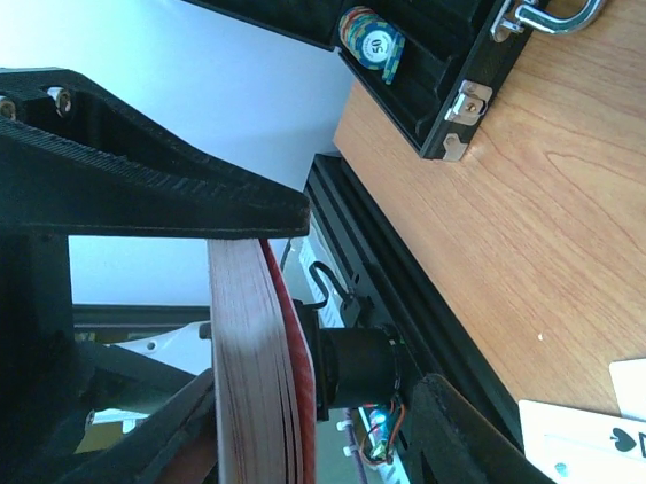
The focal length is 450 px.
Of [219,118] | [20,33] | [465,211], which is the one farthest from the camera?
[219,118]

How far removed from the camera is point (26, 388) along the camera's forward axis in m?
0.13

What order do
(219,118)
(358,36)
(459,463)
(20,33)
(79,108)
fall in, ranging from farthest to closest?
1. (219,118)
2. (20,33)
3. (358,36)
4. (79,108)
5. (459,463)

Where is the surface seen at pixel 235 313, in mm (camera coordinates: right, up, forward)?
(-14, -11, 71)

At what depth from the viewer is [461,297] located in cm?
30.7

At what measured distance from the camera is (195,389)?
0.08 metres

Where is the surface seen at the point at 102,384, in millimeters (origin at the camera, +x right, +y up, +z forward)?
(-69, -45, 140)

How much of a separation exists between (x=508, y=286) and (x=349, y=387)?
14.0 centimetres

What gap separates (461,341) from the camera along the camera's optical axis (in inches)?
12.23

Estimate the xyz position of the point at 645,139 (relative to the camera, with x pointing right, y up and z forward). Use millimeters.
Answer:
(147, 47, 203)

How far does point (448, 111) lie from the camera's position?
28.4 centimetres

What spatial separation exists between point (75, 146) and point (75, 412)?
83mm

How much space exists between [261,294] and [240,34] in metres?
0.46

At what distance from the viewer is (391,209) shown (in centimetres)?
39.5

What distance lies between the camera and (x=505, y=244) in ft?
0.90

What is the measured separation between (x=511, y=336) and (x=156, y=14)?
1.413ft

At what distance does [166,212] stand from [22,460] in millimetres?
77

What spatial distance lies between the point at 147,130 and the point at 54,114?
2.0cm

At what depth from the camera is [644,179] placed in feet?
0.66

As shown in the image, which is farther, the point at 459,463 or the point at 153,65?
the point at 153,65

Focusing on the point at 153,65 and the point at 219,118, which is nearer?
the point at 153,65

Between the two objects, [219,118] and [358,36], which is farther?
[219,118]

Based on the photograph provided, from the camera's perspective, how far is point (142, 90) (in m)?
0.48
